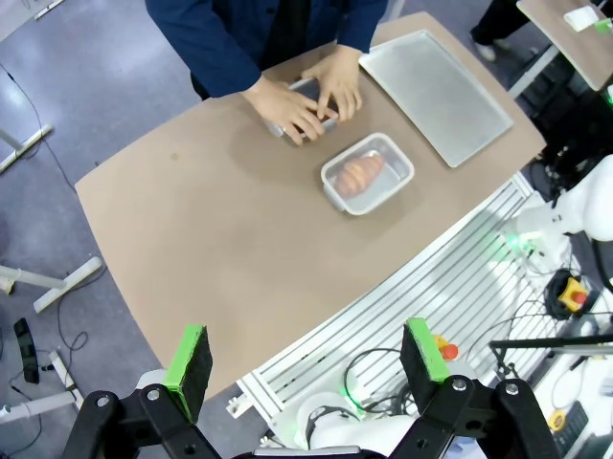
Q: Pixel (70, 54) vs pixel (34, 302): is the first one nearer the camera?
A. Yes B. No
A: B
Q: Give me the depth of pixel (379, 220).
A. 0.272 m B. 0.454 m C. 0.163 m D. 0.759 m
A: D
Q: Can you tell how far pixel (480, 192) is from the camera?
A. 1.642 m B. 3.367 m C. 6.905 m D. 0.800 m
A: D
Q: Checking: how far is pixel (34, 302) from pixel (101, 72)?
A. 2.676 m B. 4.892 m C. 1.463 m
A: C
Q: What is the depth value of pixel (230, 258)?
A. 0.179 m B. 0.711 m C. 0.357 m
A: B
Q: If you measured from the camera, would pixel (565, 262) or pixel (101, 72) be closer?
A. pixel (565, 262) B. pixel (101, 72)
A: A
